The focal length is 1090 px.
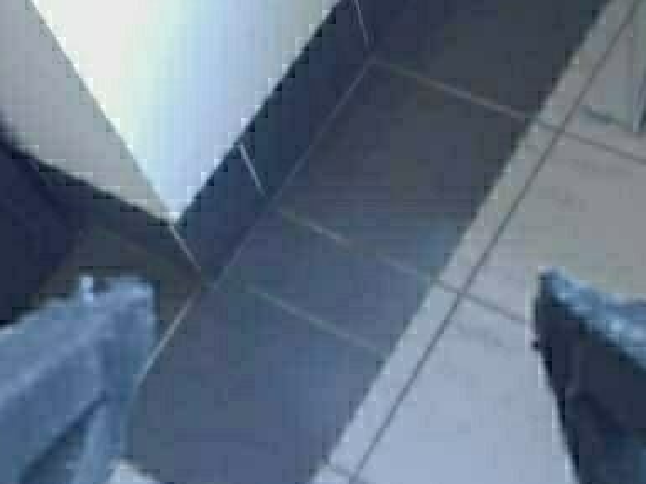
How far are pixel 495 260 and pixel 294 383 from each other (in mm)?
299

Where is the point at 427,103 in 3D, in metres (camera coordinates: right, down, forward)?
(0.145, -0.192, 1.511)

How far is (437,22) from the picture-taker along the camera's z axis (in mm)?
1574

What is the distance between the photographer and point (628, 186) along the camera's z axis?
1397 mm

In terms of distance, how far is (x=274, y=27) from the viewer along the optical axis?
128.1 centimetres

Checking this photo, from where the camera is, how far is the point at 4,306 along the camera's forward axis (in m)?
1.477

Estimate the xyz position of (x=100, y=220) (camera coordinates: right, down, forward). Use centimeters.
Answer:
(-30.0, -3.0, 149.5)

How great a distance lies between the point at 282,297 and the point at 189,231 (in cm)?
15.9

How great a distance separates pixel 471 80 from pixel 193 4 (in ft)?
1.684

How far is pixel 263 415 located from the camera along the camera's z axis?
4.510ft

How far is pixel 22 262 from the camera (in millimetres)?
1469

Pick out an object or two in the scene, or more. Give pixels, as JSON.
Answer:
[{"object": "dark band", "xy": [353, 199]}]

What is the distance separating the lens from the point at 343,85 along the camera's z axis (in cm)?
152.0

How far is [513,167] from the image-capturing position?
1.443 m

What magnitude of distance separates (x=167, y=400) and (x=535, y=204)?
53.7 cm
